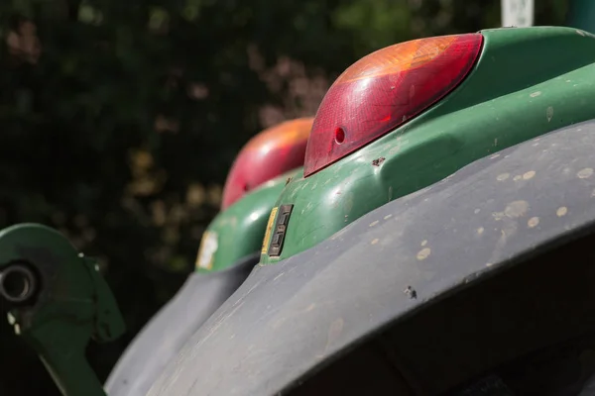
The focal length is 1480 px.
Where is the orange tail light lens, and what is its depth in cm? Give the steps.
Position in the image: (387, 93)
Endpoints: (305, 150), (478, 34)
Size in pixels = sqrt((478 - 305)^2 + (150 - 34)^2) = 208 px
Actual size ≈ 25.1 cm
Depth = focal length * actual size / size in pixels = 1480 * 25.1 / 208 = 178.6 cm
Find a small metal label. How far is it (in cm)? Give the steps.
Position in the image: (280, 230)
Endpoints: (272, 255), (287, 205)
Size in pixels = sqrt((287 - 272)^2 + (255 - 205)^2) = 52 px
Actual size ≈ 6.5 cm
Depth = focal length * actual size / size in pixels = 1480 * 6.5 / 52 = 185.0 cm
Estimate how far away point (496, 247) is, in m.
1.496
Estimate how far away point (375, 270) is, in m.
1.548
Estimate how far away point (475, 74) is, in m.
1.772
